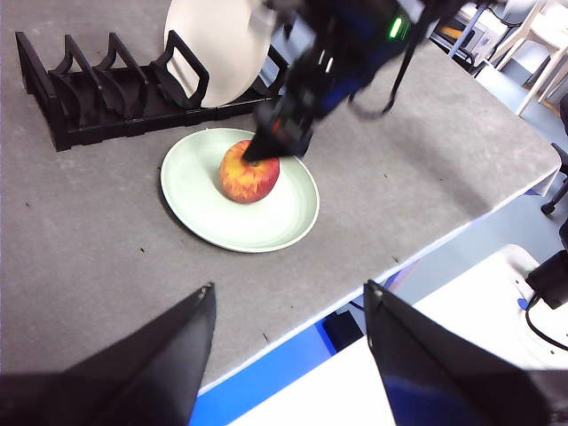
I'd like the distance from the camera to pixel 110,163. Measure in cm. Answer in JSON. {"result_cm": 48.2}
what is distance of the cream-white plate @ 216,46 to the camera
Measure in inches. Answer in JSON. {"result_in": 22.3}
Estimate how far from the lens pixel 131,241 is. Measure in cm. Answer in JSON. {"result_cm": 43.0}
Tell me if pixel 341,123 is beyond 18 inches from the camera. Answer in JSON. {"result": true}
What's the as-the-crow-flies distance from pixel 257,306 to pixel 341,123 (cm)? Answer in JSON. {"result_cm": 38.4}
